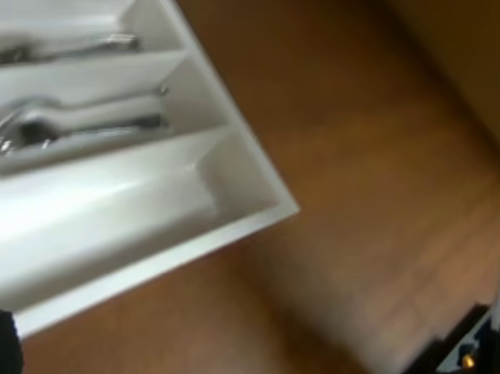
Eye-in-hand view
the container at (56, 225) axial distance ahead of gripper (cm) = 28.3
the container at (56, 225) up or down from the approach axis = down
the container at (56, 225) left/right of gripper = left
